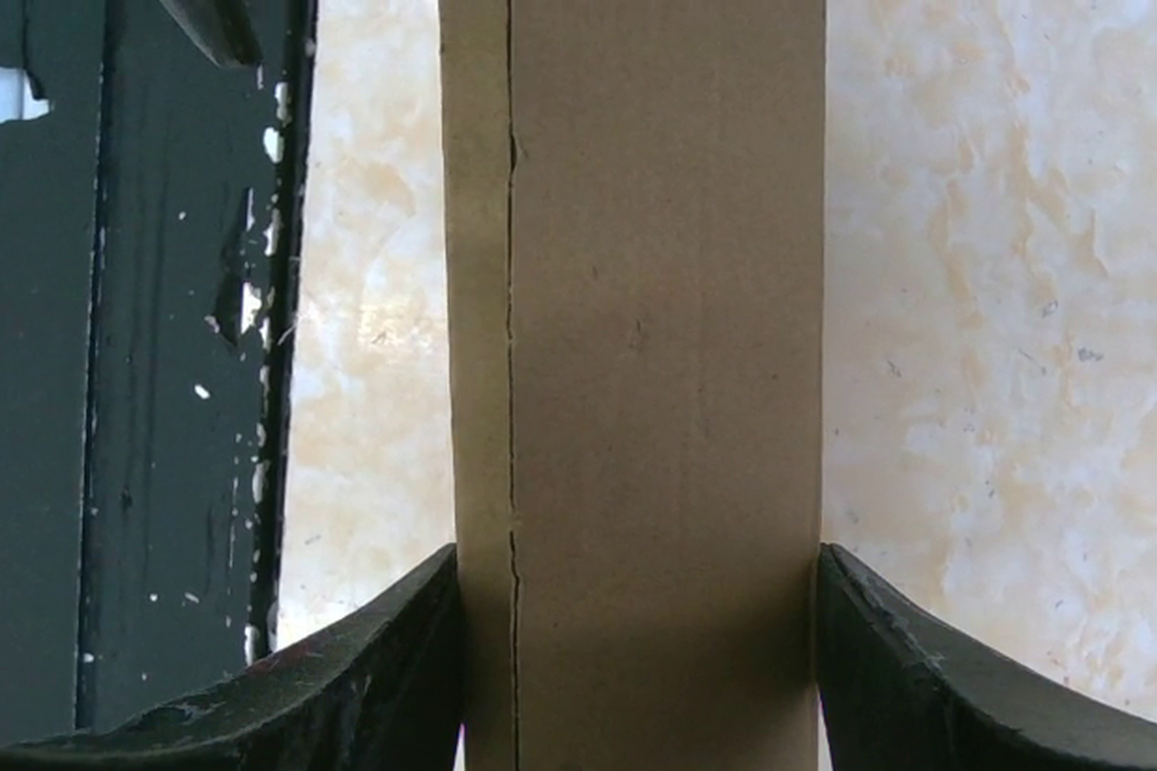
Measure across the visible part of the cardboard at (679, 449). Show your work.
Real size ≈ 5.7 cm
Edge pixels: (455, 449), (819, 449)
Size in pixels = 819 − 455 = 364 px
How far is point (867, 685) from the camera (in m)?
0.11
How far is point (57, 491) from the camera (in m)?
0.29
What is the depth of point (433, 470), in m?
0.31
